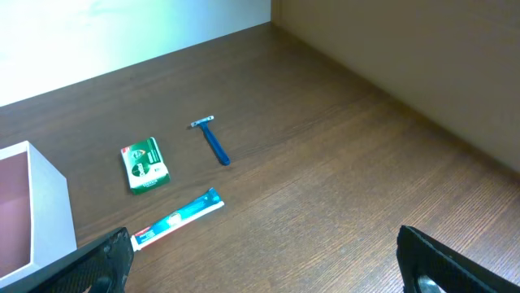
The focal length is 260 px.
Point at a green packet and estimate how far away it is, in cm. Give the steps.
Position in the image: (147, 171)
Edge pixels: (127, 172), (162, 158)
Apparent size = √((162 − 127)² + (172 − 158)²) = 38 px
Actual size ≈ 5.6 cm
Distance = focal length × actual size / apparent size = 260 × 5.6 / 38 = 38.3 cm
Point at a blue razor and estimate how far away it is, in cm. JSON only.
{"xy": [201, 122], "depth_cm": 49.9}
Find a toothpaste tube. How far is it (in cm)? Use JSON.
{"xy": [208, 203], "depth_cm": 38.3}
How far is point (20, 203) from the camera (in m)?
0.398
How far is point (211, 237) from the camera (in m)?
0.360
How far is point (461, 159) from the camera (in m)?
0.440
